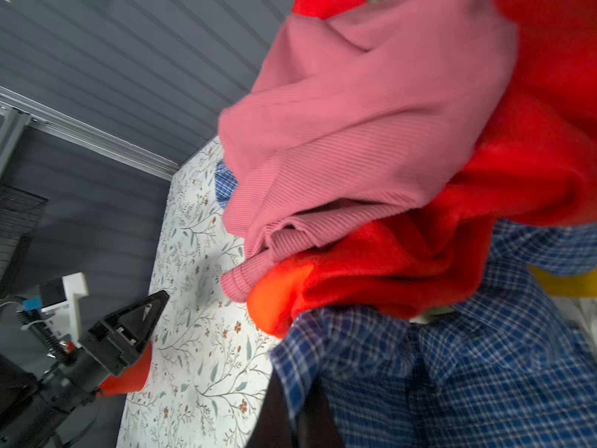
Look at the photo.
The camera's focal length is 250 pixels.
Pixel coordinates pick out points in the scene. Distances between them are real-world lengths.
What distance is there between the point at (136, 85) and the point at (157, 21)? Roughly 17.9 cm
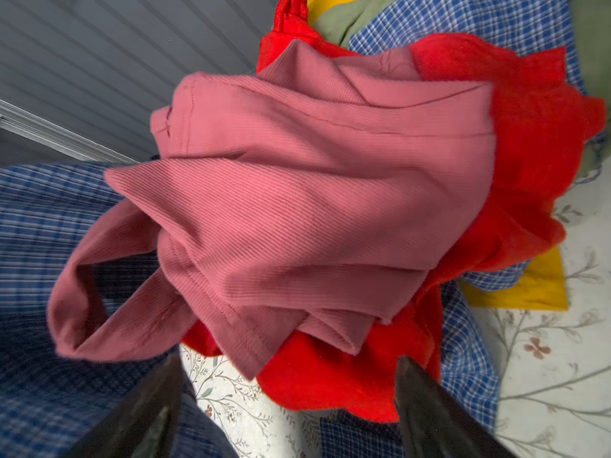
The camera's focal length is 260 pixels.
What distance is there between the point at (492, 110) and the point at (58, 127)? Roughly 93.4 cm
